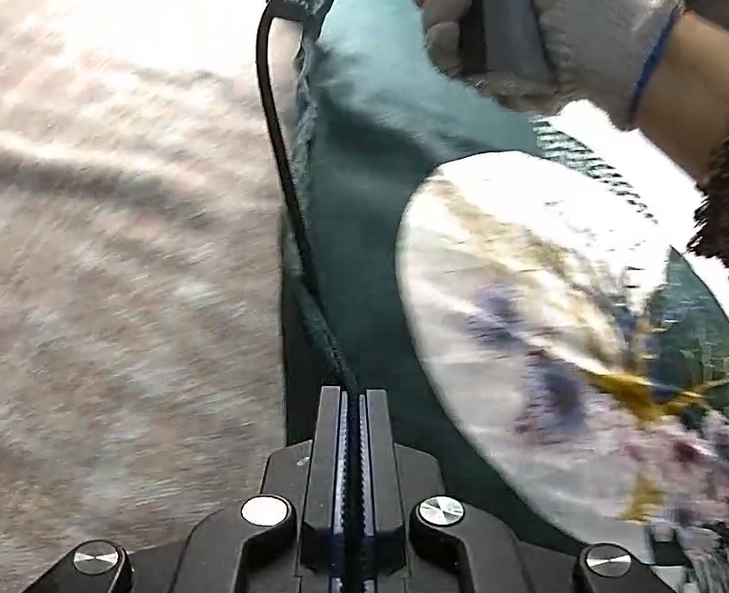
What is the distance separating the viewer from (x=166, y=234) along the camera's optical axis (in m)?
0.21

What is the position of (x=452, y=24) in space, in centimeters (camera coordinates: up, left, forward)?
(11.8, -3.9, 21.3)

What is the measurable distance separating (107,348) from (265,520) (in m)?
0.13

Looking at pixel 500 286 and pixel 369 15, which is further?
pixel 369 15

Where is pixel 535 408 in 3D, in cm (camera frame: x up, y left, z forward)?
(-5.0, -7.7, 23.0)

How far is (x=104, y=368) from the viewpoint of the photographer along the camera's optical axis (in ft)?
0.57

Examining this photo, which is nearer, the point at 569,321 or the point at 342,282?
the point at 342,282

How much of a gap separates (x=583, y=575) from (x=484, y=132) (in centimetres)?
32.7

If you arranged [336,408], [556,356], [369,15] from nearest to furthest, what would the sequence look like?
[336,408]
[556,356]
[369,15]

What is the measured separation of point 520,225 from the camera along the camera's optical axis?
0.30 metres

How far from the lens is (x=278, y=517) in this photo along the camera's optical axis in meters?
0.08

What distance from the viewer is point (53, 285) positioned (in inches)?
7.22

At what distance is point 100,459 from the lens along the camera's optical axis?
0.15m

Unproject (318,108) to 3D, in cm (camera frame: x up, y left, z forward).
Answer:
(10.8, 2.6, 29.7)

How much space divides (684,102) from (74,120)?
278mm

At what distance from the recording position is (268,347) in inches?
7.83

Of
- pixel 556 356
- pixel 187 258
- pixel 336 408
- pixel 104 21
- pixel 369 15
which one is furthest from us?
pixel 369 15

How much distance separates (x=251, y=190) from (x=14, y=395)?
0.459ft

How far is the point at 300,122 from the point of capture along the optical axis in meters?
0.29

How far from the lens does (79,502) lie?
14.4cm

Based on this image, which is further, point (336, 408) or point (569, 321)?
point (569, 321)

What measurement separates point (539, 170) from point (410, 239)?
0.14 meters

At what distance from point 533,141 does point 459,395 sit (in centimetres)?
23.5
